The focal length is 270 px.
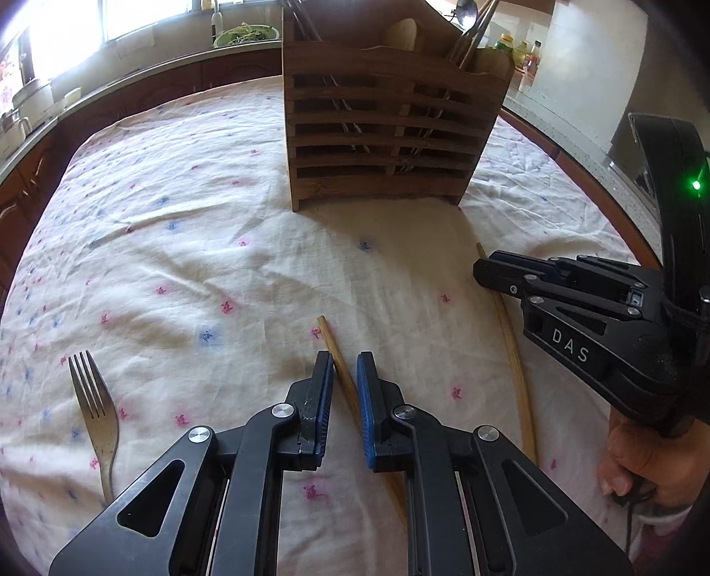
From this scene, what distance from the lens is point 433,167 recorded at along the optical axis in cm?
17.7

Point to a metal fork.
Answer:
[96, 412]

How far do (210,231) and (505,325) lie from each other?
201 mm

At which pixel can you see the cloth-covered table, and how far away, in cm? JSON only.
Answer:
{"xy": [178, 248], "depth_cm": 15.6}

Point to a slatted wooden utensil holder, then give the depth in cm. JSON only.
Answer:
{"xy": [382, 120], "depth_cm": 14.1}

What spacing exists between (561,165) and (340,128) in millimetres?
529

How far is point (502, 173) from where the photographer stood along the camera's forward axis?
260mm

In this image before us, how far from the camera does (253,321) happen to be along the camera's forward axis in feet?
0.442

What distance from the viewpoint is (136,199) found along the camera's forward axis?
18.5cm

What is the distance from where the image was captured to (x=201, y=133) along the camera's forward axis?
25.7 cm

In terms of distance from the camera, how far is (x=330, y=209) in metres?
0.187

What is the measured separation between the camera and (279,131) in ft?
0.848

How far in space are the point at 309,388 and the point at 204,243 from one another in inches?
4.80

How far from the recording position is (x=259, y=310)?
139 millimetres

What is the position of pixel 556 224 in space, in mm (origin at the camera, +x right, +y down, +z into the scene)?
(230, -71, 221)

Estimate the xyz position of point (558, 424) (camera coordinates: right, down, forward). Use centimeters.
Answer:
(13.0, 8.1, 11.1)

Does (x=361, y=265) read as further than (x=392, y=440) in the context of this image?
Yes

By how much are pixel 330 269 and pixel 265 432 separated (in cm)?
10.7

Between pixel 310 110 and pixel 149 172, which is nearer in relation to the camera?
pixel 310 110

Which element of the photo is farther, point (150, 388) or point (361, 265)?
point (361, 265)
